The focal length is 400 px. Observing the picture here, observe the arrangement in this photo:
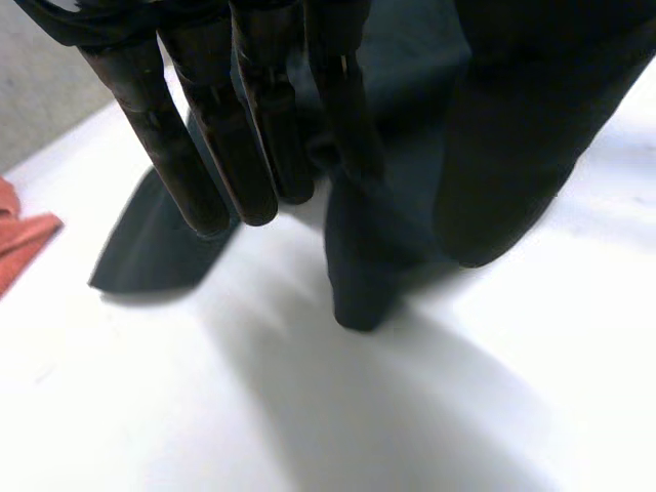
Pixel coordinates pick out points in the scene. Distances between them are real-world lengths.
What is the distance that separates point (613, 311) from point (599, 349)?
0.060ft

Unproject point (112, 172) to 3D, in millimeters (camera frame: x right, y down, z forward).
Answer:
(-243, -86, 449)

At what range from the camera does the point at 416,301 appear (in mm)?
197

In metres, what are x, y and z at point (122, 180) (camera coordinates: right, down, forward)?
(-0.217, -0.072, 0.420)

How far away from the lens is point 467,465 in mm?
148

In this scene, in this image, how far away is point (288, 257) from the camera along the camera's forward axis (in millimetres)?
247

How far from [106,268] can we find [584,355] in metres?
0.284

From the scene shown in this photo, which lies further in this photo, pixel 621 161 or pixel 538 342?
pixel 621 161

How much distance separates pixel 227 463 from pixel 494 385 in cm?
12.0

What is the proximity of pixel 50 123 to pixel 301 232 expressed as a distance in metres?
0.640

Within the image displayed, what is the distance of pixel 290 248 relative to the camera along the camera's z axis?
0.251 metres

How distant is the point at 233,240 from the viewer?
27.5 centimetres

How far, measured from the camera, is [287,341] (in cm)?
20.8

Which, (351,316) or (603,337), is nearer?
(603,337)

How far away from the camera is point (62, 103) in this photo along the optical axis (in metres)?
0.666

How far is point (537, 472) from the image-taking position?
0.457ft

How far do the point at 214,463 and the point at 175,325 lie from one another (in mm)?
90

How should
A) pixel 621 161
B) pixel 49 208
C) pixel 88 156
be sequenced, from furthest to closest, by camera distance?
pixel 88 156, pixel 49 208, pixel 621 161

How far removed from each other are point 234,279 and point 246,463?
0.357 ft

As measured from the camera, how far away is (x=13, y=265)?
352 millimetres

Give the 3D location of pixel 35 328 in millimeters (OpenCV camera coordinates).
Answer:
(-211, 57, 287)

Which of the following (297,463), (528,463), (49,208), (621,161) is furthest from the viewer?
(49,208)
